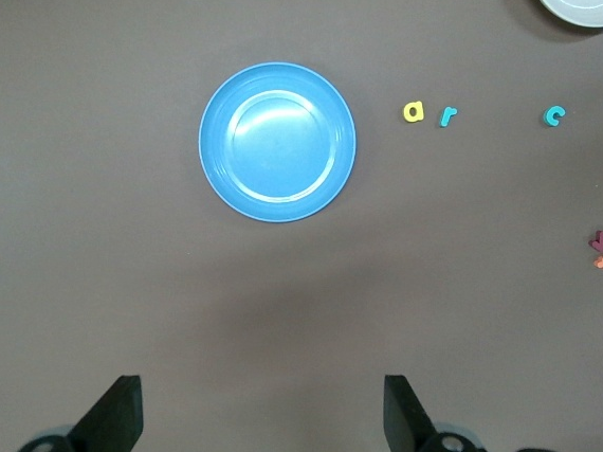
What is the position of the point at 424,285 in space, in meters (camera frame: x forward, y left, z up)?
(0.583, -0.174, -0.084)

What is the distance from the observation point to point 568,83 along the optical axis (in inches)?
21.46

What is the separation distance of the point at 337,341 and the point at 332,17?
0.434m

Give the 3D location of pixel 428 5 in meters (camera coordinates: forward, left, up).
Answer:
(0.518, -0.160, 0.277)

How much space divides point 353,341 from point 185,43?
0.460 metres

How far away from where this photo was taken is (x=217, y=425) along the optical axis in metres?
0.604

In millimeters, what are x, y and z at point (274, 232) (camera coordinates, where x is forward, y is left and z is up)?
(558, 37, -9)

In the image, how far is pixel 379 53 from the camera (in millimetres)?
525

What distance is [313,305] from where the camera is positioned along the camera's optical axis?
1.899 feet

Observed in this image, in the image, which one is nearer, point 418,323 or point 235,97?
point 235,97

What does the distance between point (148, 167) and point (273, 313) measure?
0.261 m

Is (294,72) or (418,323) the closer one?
(294,72)

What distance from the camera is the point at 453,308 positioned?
1.939 feet

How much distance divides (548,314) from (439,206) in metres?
0.234

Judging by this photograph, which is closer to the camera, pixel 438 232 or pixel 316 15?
pixel 316 15

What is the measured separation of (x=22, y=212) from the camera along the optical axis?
535 mm

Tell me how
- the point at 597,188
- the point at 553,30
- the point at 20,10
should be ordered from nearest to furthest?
the point at 20,10, the point at 553,30, the point at 597,188

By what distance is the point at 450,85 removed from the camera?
53.7 centimetres

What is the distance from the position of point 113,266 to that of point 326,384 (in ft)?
1.140

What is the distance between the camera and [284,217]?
539 mm

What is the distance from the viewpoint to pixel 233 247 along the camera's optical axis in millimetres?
559

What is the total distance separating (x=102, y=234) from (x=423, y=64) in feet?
1.577

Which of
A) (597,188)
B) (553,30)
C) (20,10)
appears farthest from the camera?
(597,188)
